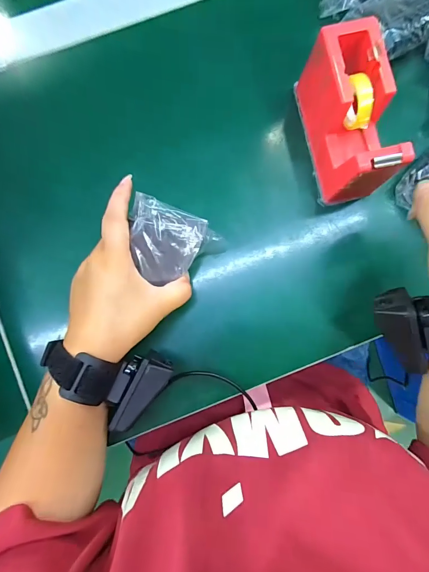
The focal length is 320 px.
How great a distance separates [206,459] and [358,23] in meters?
0.361

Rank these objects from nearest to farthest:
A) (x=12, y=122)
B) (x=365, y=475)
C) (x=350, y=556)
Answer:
(x=350, y=556), (x=365, y=475), (x=12, y=122)

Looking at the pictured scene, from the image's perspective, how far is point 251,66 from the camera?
14.21 inches

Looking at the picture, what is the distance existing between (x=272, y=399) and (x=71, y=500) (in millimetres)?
223

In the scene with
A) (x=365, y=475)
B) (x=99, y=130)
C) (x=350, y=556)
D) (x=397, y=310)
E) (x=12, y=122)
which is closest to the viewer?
(x=350, y=556)

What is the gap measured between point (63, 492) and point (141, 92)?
0.439m

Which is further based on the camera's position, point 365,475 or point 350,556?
point 365,475

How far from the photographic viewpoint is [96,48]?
14.72 inches

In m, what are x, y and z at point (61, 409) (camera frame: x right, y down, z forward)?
(-0.116, 0.094, 0.239)

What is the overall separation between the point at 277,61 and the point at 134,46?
0.563ft

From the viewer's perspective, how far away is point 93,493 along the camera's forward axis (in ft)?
0.885

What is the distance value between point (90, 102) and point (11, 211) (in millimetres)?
171

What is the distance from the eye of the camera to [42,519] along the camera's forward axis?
239 mm

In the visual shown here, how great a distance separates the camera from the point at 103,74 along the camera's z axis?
389 mm

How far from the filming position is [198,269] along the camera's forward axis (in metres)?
0.329

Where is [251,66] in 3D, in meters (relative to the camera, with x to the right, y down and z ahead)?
(0.042, -0.252, 0.361)

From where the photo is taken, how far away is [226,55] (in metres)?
0.365

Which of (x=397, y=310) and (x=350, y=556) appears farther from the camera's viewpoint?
(x=397, y=310)

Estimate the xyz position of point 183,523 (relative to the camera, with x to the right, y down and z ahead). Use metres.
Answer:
(-0.018, 0.136, 0.180)

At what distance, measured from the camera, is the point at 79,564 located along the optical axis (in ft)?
0.647

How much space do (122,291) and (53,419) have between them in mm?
110

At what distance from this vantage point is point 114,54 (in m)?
0.381
